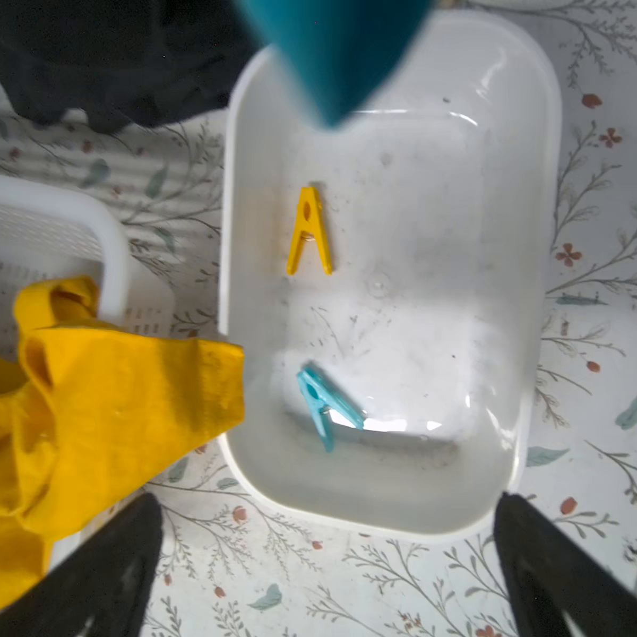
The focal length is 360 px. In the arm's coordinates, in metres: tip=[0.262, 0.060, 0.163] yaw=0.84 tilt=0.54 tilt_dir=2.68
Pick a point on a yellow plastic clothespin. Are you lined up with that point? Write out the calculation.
Yellow plastic clothespin: at (306, 227)
Where the gripper would land: (370, 402)
Error right in the picture ≈ -0.045 m
Error up in the picture ≈ 0.114 m
Picture right, in the arm's axes = (cos(yaw), sin(yaw)) = (cos(0.84), sin(0.84)) = (0.667, 0.745)
Picture up, in the arm's axes = (-sin(yaw), cos(yaw)) = (-0.745, 0.667)
Move = error right × picture right + error up × picture up = -0.045 × (0.667, 0.745) + 0.114 × (-0.745, 0.667) = (-0.115, 0.043) m
Target = tip + move = (0.262, 0.060) + (-0.115, 0.043) = (0.147, 0.103) m
Length of the move = √((-0.115)² + 0.043²) = 0.123 m
Lined up (within 0.02 m)? 0.123 ≥ 0.02, so no
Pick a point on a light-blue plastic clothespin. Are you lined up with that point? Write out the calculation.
Light-blue plastic clothespin: at (324, 401)
Where the gripper would land: (370, 402)
Error right in the picture ≈ -0.032 m
Error up in the picture ≈ 0.002 m
Picture right, in the arm's axes = (cos(yaw), sin(yaw)) = (cos(0.84), sin(0.84)) = (0.667, 0.745)
Picture up, in the arm's axes = (-sin(yaw), cos(yaw)) = (-0.745, 0.667)
Move = error right × picture right + error up × picture up = -0.032 × (0.667, 0.745) + 0.002 × (-0.745, 0.667) = (-0.023, -0.023) m
Target = tip + move = (0.262, 0.060) + (-0.023, -0.023) = (0.239, 0.037) m
Length of the move = √((-0.023)² + (-0.023)²) = 0.033 m
Lined up (within 0.02 m)? 0.033 ≥ 0.02, so no
